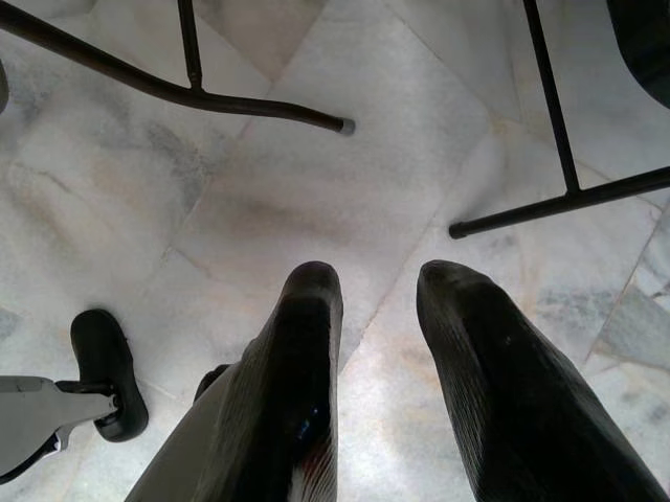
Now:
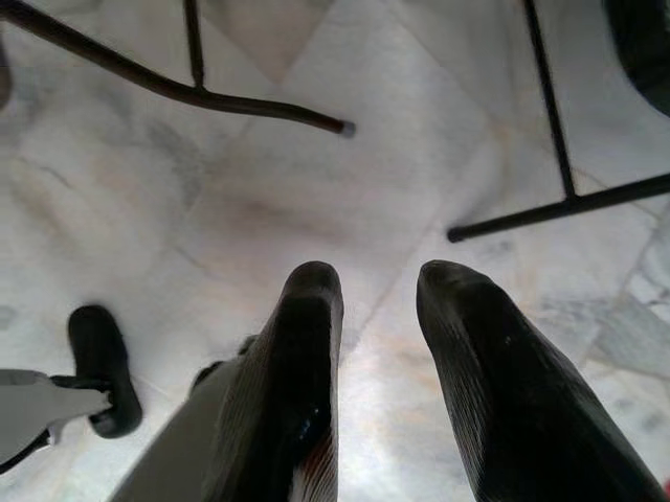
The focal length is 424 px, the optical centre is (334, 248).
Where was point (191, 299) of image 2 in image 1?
[193, 301]
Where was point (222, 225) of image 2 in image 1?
[223, 226]
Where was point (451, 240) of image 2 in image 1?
[453, 236]
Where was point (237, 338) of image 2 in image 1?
[240, 340]
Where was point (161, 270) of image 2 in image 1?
[163, 273]
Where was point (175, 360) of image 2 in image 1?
[179, 362]
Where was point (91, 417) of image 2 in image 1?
[97, 422]
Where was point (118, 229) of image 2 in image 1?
[119, 233]
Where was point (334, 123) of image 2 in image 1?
[333, 121]
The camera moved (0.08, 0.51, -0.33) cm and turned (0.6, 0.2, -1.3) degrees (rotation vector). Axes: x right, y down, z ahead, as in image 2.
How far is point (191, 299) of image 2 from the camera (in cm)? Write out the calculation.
Same point in image 1: (193, 301)
Lens distortion: small
Without the rotation = (193, 301) rotated by (-0.6, -0.2, 1.3) degrees = (190, 302)
Shift in y = 302 − 299 = 3 px, too small to triangulate
Estimated depth ≈ 64.7 cm
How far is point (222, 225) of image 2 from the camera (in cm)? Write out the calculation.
Same point in image 1: (223, 226)
Lens distortion: small
Without the rotation = (223, 226) rotated by (-0.6, -0.2, 1.3) degrees = (222, 228)
Shift in y = 228 − 225 = 3 px, too small to triangulate
Estimated depth ≈ 65.7 cm
